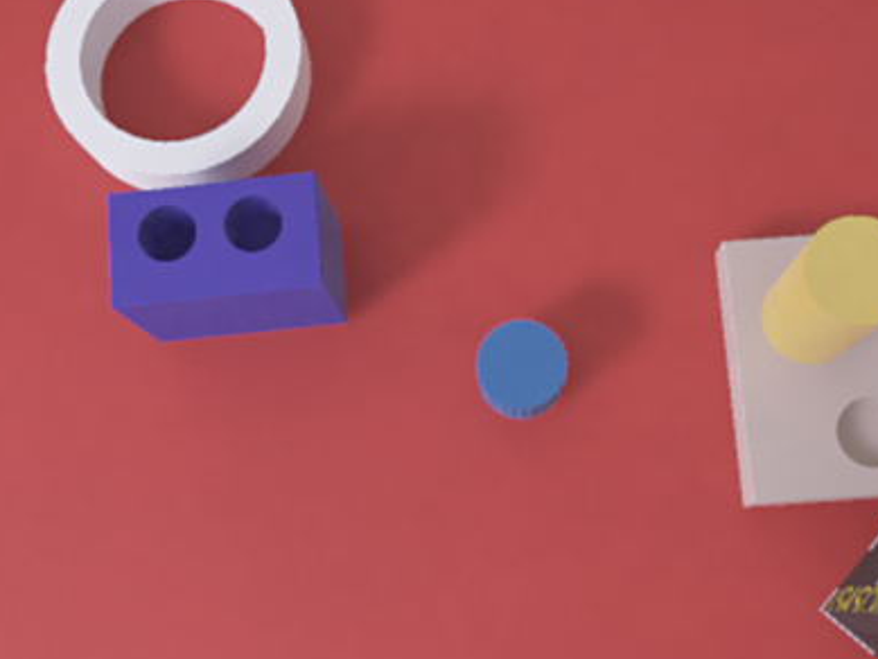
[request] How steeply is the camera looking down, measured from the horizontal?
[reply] ~77 degrees
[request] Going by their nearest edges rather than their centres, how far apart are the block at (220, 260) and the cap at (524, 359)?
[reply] ~0.056 metres
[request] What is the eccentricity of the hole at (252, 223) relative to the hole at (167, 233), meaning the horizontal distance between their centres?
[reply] ~0.031 metres
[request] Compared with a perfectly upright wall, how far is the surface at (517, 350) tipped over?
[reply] ~90 degrees
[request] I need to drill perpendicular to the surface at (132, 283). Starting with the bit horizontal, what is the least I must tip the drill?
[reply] ~90 degrees
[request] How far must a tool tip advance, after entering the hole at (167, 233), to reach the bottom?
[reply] ~0.024 metres
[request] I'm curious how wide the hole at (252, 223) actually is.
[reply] ~0.021 metres
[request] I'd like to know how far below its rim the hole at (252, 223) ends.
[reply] ~0.020 metres
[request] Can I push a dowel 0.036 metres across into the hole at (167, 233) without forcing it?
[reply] no
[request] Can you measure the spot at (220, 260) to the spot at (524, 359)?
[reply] ~0.116 metres
